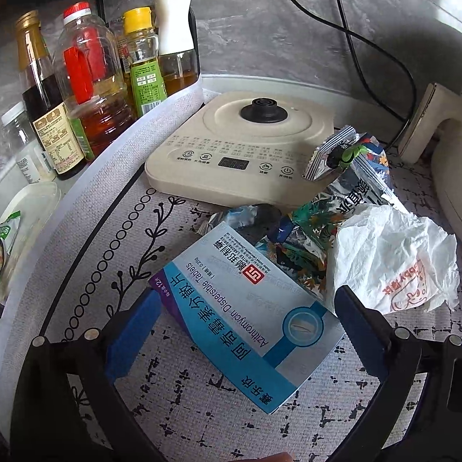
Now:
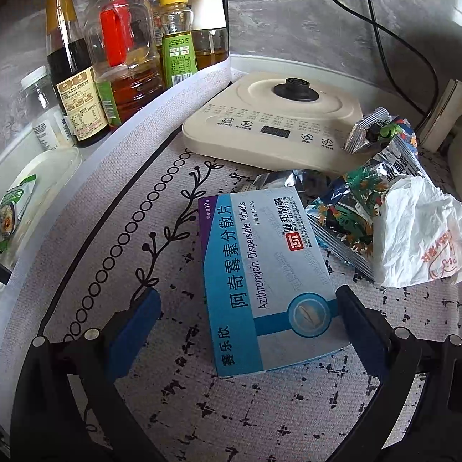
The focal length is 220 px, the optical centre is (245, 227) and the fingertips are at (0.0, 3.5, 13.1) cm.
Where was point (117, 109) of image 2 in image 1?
[90, 144]
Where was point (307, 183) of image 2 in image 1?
[264, 215]
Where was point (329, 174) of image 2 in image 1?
[282, 208]
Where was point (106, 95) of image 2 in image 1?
[78, 131]
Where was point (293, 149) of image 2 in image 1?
[249, 183]
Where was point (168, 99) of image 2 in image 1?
[136, 131]
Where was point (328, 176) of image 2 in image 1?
[280, 210]
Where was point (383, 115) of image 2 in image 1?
[349, 134]
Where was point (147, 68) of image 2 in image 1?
[115, 101]
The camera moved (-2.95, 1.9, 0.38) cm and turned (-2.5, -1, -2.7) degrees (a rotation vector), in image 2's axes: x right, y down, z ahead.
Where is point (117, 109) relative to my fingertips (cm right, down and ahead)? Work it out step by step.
Same point in image 1: (90, 144)
Lens distortion: too large to triangulate
Estimated depth: about 19.1 cm
Right of the camera: about -14.5 cm
Down from the camera: about -13.3 cm
Offset = (right, down, depth) - fingertips = (-14.5, -13.3, 19.1) - (0.0, 3.5, 13.1) = (-14.5, -16.8, 6.0) cm
If I closed now, would that point be between the fingertips? no
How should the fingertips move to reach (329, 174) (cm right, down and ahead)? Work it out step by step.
Same point in image 1: (282, 208)
Lens distortion: too large to triangulate
Estimated depth: about 14.5 cm
Right of the camera: about 6.0 cm
Down from the camera: about -3.8 cm
Offset = (right, down, depth) - fingertips = (6.0, -3.8, 14.5) - (0.0, 3.5, 13.1) = (6.0, -7.3, 1.4) cm
If I closed now, would that point be between the fingertips? no
